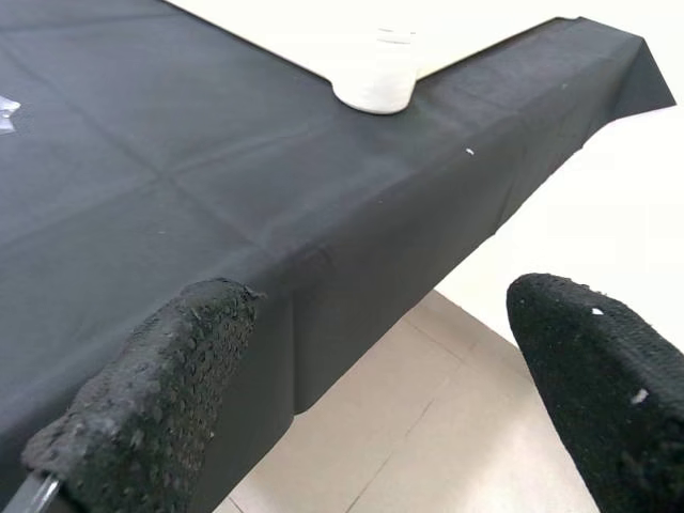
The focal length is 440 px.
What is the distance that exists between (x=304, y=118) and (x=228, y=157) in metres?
0.061

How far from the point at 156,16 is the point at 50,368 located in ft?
0.993

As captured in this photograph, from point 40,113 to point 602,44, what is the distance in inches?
21.67

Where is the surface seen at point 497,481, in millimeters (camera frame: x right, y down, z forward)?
(278, 422, 818)

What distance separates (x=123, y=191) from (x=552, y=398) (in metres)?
0.185

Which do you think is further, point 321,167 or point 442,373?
point 442,373

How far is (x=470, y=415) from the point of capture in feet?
2.943

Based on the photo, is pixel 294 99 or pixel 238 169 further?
pixel 294 99

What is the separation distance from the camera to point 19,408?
0.404 feet

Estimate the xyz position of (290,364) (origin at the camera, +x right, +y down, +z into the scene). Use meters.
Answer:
(-0.028, 0.051, 0.206)

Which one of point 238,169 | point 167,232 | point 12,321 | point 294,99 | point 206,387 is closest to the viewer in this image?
point 206,387

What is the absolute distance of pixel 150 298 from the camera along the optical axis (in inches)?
6.19

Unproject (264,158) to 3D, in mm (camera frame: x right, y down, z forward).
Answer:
(-44, -51, 229)

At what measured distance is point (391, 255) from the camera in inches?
9.47

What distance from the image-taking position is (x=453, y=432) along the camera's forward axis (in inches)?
34.10

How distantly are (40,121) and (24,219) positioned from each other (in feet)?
0.248

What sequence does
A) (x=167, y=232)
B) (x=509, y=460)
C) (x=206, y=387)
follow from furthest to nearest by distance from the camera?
(x=509, y=460)
(x=167, y=232)
(x=206, y=387)

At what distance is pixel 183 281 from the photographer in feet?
0.541

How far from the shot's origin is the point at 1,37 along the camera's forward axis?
269 mm

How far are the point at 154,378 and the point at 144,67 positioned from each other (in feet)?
0.904

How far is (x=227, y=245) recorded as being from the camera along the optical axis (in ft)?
0.597

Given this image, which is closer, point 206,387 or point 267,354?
point 206,387

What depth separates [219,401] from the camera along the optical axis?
0.264 ft
